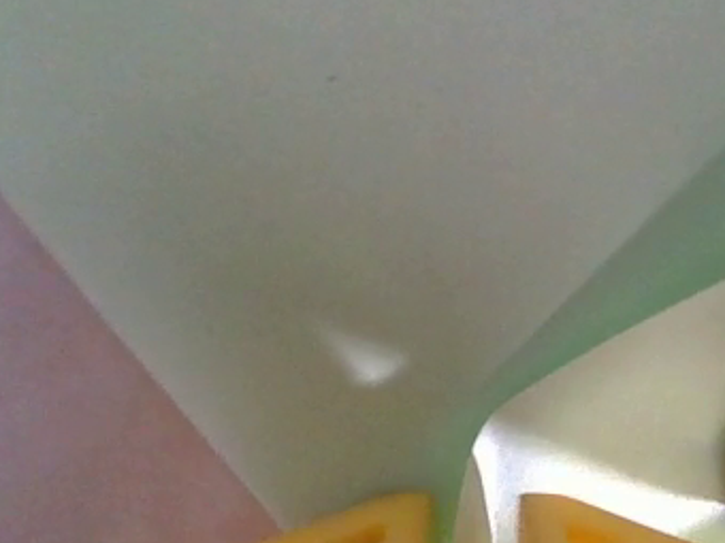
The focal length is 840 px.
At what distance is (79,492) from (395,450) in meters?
0.03

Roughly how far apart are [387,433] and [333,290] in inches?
0.68

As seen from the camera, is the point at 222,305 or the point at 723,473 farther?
the point at 723,473

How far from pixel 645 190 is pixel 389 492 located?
0.142 feet

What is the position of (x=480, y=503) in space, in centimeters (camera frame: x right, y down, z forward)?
(1.3, 2.6, 9.4)

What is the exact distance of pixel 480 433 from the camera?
0.09 metres

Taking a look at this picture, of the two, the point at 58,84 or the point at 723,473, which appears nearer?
the point at 58,84

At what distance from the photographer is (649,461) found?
0.10m

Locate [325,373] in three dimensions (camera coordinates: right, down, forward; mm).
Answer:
(-3, 10, 86)

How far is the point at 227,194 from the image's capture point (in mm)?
78

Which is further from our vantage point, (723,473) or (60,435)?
(723,473)

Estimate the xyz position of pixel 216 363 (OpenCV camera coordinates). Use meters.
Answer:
(-0.014, 0.009, 0.083)

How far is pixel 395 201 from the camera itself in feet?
0.27

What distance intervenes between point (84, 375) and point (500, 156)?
4.4 centimetres

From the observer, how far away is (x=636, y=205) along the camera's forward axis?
0.09 metres

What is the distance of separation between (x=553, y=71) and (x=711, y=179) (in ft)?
0.08

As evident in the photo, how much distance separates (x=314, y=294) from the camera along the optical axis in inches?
3.28

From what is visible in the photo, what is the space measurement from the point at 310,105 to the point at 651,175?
0.04 m

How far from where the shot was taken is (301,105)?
0.08 meters

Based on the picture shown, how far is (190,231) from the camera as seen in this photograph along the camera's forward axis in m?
0.08

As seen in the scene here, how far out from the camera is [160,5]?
71mm
